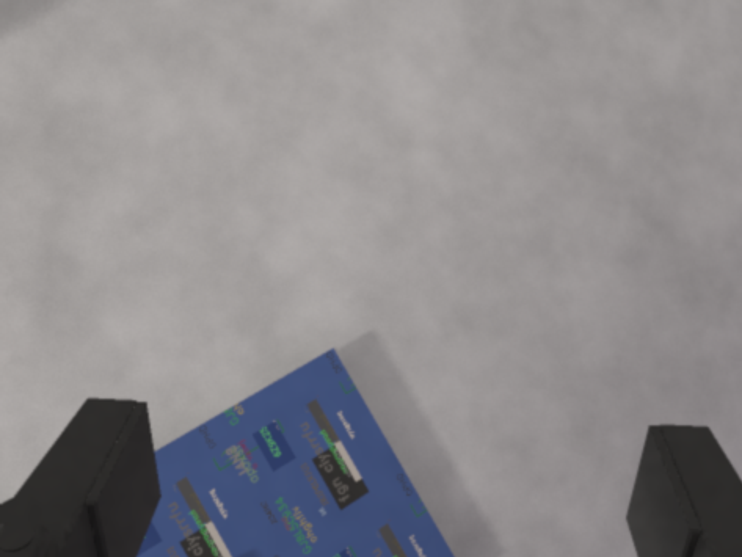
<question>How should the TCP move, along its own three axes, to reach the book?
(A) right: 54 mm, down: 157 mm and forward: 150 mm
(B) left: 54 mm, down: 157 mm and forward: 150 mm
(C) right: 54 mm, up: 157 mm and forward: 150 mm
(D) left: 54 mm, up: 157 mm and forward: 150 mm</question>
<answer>B</answer>
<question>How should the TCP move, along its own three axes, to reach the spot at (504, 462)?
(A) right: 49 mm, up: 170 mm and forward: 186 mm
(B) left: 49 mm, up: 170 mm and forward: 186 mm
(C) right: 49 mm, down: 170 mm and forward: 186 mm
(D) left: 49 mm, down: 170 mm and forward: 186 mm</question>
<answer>C</answer>
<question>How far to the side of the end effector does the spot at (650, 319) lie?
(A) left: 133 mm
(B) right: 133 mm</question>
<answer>B</answer>
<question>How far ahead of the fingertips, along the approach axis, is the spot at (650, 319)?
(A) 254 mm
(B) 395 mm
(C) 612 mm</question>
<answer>A</answer>
